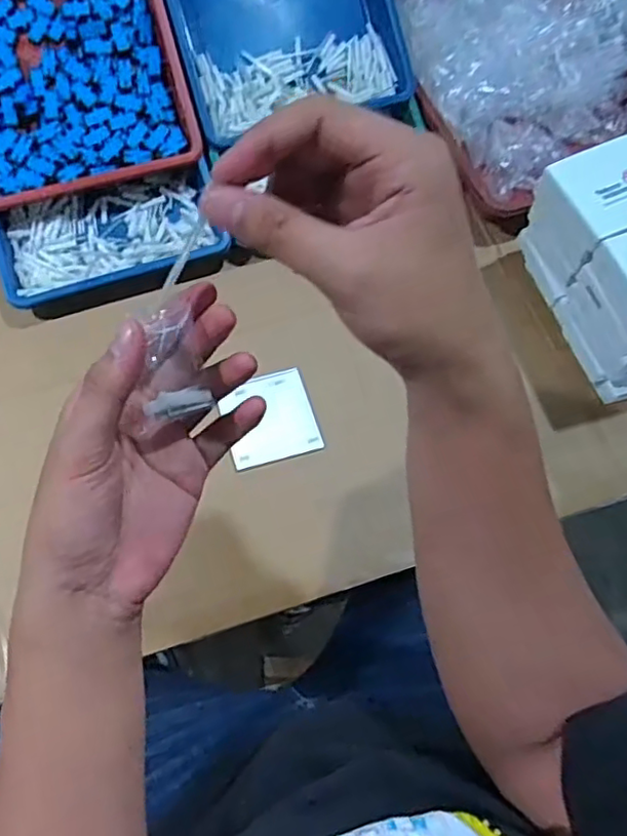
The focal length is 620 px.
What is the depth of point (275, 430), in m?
0.601
